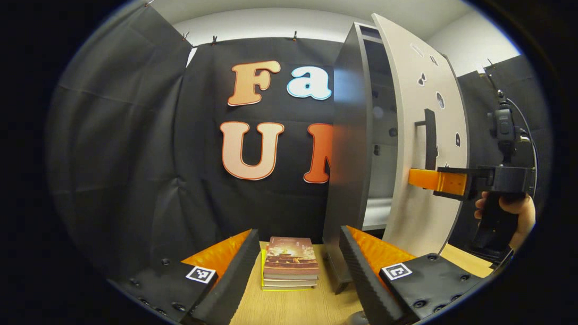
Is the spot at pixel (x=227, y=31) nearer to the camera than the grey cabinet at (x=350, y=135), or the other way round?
grey cabinet at (x=350, y=135)
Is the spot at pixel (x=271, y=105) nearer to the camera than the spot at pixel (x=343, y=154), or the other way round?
spot at pixel (x=343, y=154)
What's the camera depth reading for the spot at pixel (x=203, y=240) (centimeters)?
79.5
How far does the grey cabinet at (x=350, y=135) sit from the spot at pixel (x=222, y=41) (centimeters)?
104.7
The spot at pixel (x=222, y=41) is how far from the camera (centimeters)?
76.1
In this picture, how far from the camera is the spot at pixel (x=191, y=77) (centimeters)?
75.3
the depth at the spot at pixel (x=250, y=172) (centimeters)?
76.9
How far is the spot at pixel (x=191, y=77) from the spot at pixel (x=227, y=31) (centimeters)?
51.9
